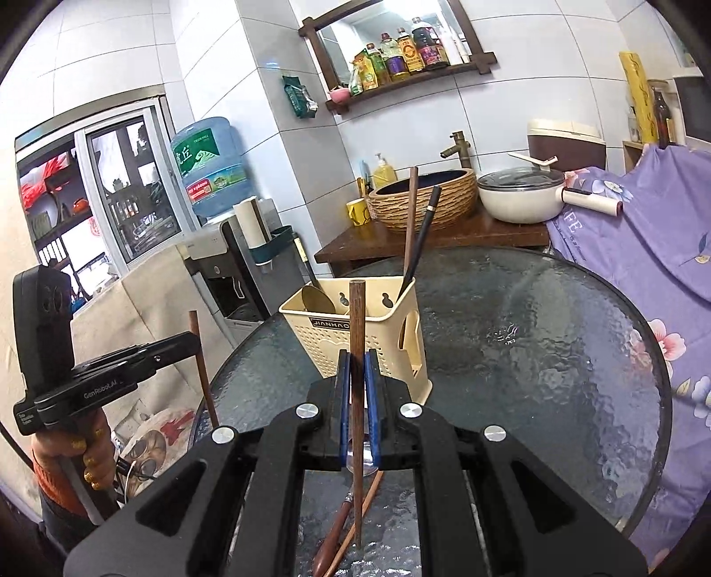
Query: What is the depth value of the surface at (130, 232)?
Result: roughly 87.3 cm
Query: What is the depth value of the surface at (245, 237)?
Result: roughly 89.9 cm
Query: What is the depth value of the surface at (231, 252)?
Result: roughly 88.6 cm
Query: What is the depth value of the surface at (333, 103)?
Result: roughly 101.8 cm
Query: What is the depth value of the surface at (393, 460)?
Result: roughly 6.6 cm
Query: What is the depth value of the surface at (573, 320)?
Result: roughly 31.5 cm
